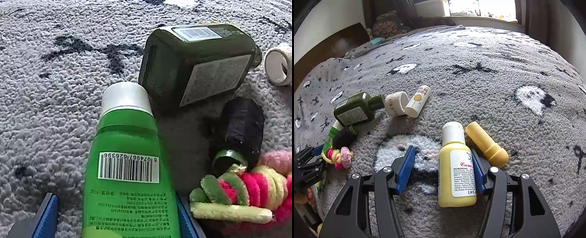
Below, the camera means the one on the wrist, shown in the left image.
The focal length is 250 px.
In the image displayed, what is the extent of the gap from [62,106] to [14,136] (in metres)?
0.035

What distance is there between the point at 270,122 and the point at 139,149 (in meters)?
0.107

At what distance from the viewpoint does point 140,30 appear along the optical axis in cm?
22.3

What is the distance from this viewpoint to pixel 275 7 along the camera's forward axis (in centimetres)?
35.7

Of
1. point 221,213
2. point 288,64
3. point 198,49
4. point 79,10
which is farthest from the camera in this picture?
point 79,10

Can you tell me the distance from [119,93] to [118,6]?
0.552 feet

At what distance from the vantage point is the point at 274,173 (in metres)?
0.107

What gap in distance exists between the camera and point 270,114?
0.168 m

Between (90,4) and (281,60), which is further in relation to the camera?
(90,4)

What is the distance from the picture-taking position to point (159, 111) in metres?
0.152

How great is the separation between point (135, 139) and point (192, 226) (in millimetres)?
45

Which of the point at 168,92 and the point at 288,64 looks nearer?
the point at 168,92

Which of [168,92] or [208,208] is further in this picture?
[168,92]

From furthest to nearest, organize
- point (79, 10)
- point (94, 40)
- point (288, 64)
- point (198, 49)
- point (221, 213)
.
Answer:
point (79, 10), point (94, 40), point (288, 64), point (198, 49), point (221, 213)

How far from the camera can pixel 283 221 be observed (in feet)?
0.364

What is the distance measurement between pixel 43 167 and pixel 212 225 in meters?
0.085

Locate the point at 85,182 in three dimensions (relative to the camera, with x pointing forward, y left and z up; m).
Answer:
(0.099, 0.025, -0.027)

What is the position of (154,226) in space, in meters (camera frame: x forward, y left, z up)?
(0.088, -0.004, -0.041)

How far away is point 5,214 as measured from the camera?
94 millimetres

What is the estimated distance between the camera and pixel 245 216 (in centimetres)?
8.6

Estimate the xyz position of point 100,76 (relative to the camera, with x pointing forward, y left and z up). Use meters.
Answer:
(0.171, 0.031, 0.030)

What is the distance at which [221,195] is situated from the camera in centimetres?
9.3
